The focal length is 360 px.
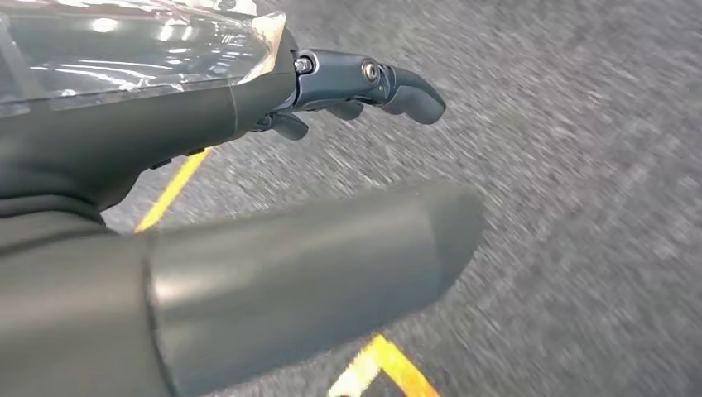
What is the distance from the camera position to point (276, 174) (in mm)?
713

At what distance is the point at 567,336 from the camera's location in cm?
44.9

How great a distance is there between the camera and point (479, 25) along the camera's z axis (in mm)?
639

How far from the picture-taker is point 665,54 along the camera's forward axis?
506 mm

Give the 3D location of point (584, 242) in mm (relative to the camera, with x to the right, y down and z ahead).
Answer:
(312, 63, 474)

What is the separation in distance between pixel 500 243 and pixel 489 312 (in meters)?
0.098

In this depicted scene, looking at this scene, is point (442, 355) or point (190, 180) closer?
point (442, 355)

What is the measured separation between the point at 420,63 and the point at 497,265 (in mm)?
389

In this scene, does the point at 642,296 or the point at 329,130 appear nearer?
the point at 642,296

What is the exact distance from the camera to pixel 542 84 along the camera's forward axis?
562mm

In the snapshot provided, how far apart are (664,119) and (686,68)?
0.270 feet

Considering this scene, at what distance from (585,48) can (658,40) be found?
8.9 centimetres

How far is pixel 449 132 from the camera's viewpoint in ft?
1.962

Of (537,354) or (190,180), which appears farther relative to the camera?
(190,180)

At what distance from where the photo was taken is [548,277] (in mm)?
477

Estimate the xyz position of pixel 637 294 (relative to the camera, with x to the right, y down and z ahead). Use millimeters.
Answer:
(352, 122, 435)

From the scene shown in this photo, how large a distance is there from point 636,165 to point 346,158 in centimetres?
43.6

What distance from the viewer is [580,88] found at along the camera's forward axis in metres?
0.538

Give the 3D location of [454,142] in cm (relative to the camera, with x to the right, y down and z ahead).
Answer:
(16.9, -8.8, 59.0)

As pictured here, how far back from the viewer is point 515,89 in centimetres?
57.7

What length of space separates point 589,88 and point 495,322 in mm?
376
